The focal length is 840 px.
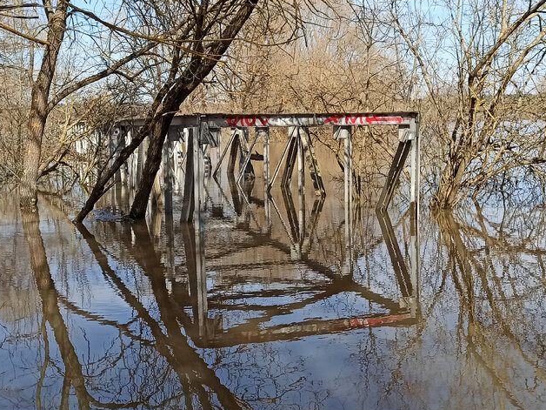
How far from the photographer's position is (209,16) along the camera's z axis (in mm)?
10629

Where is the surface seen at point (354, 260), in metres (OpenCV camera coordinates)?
(1.00, 0.68, 10.33)

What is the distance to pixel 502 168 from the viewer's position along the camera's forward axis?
49.8ft

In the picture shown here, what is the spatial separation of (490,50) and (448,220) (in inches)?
115

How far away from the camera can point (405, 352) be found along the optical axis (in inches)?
241

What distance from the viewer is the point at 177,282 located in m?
9.14

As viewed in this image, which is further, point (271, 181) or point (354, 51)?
point (354, 51)

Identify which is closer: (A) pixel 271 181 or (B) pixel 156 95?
(B) pixel 156 95

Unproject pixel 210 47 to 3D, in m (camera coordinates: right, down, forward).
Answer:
(-0.79, -2.00, 10.66)

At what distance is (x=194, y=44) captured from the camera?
9.03 meters

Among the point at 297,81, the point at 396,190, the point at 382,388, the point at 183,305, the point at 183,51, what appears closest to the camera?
the point at 382,388

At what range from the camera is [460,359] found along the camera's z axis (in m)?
5.93

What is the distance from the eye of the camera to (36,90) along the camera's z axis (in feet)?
54.4

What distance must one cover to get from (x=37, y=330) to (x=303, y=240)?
5.85m

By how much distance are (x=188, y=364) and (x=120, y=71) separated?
5.92m

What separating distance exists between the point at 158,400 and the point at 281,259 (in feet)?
18.0

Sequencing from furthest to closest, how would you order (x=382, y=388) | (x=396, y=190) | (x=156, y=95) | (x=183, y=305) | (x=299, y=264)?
(x=396, y=190) → (x=156, y=95) → (x=299, y=264) → (x=183, y=305) → (x=382, y=388)

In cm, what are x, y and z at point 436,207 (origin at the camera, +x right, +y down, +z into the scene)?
(305, 5, 1563)

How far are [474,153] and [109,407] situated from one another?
36.6ft

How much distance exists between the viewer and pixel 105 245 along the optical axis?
12.1 metres

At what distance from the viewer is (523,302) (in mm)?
7694

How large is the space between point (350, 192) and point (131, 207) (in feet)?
12.9

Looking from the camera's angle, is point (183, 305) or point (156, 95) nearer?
point (183, 305)
